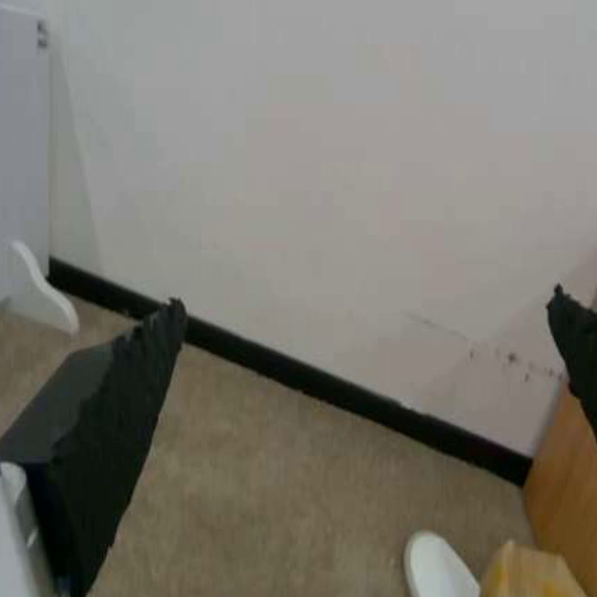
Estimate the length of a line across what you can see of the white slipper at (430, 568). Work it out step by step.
Physical size ≈ 9.5 cm
Opposite edges: (405, 568), (467, 568)
Size in pixels = 467 − 405 = 62 px
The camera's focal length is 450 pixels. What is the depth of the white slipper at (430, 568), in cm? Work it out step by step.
Depth = focal length × physical size ÷ size in pixels = 450 × 9.5 ÷ 62 = 69.0 cm
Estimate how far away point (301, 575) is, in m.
0.627
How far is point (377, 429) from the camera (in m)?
0.933
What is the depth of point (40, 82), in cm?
83.0
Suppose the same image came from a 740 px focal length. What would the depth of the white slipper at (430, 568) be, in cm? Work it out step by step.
Depth = focal length × physical size ÷ size in pixels = 740 × 9.5 ÷ 62 = 113.4 cm
